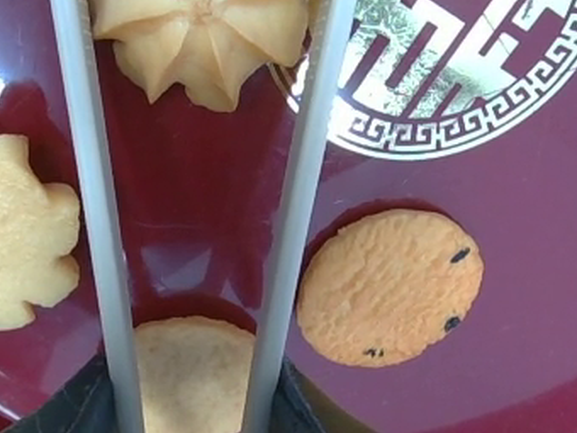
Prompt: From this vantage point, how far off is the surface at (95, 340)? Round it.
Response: 15 cm

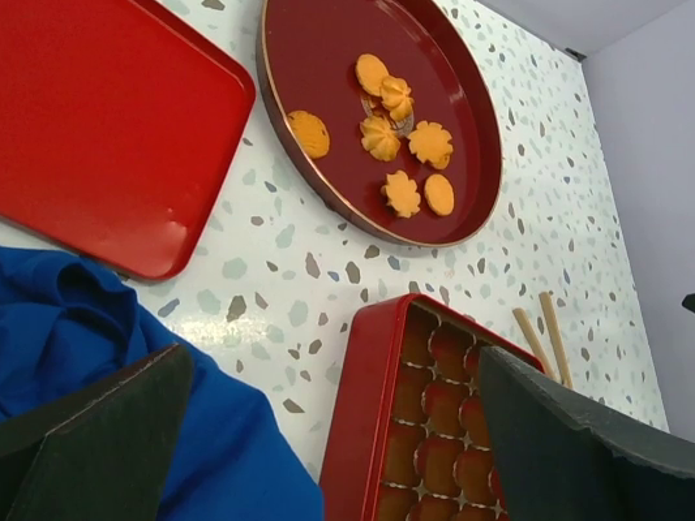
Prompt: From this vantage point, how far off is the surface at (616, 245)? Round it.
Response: 76 cm

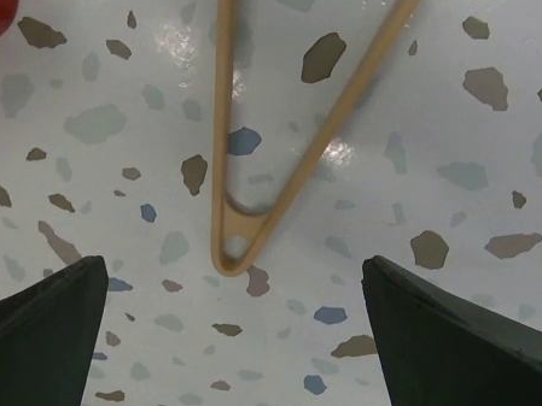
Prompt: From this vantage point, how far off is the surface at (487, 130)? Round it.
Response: 19 cm

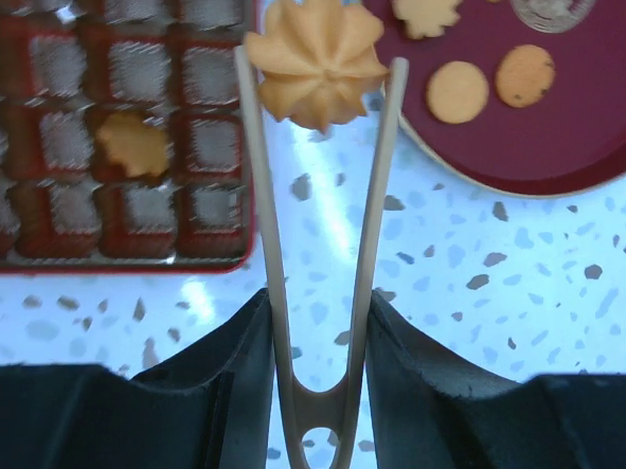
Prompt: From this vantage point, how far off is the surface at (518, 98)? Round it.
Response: 30 cm

